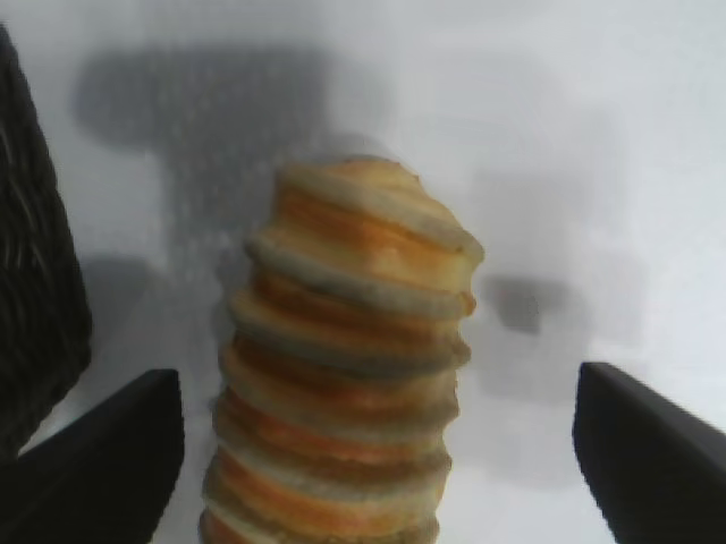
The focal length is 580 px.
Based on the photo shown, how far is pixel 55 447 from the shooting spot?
0.290ft

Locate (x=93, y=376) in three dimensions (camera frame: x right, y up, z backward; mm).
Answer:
(-93, -40, -200)

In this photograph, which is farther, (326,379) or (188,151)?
(188,151)

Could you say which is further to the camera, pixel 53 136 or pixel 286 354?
pixel 53 136

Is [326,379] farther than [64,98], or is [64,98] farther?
[64,98]

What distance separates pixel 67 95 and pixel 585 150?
6.43 inches

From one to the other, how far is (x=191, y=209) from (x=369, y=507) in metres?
0.10

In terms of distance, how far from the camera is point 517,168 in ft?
0.54

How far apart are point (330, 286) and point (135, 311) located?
94 millimetres

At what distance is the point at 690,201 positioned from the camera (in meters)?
0.15

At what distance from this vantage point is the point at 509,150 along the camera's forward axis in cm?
16.4

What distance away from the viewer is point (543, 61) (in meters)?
0.16

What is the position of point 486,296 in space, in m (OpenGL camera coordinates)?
(0.034, -0.010, -0.165)

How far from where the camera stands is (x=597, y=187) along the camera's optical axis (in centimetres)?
15.9

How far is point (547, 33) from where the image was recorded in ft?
0.52

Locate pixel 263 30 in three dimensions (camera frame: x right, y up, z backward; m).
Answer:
(-0.031, 0.069, -0.175)

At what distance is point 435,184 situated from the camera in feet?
0.55

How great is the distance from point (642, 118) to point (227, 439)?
13.5 centimetres

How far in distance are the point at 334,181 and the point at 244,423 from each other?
0.205 feet

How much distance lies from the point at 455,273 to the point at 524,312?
0.04 meters

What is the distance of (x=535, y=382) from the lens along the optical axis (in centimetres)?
16.5
